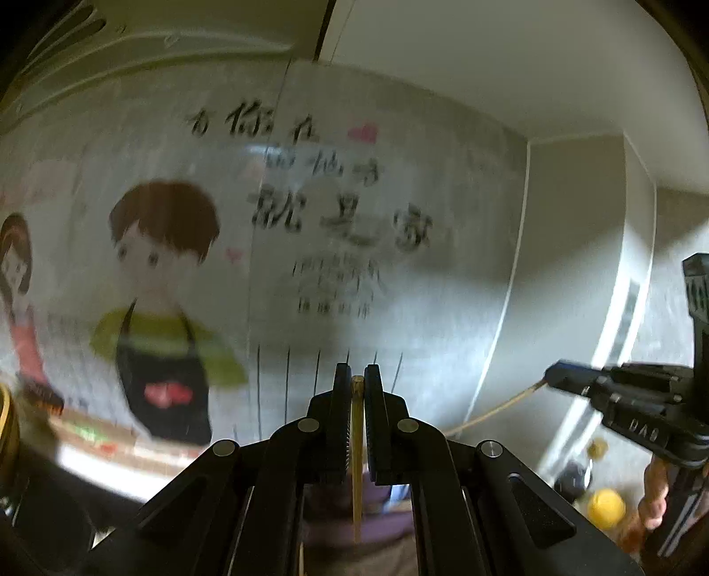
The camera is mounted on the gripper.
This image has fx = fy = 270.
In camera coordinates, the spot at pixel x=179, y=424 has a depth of 13 in.
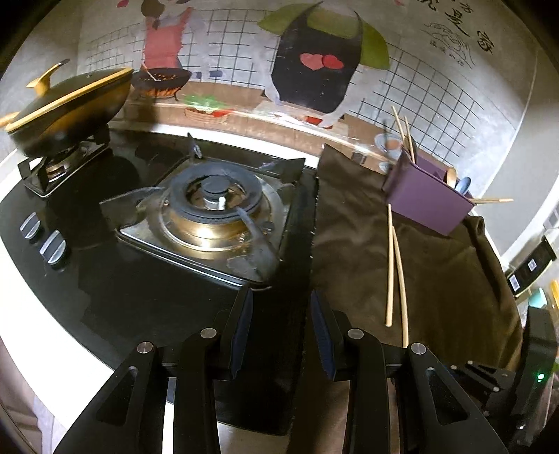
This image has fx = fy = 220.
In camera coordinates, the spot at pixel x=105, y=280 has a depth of 6 in.
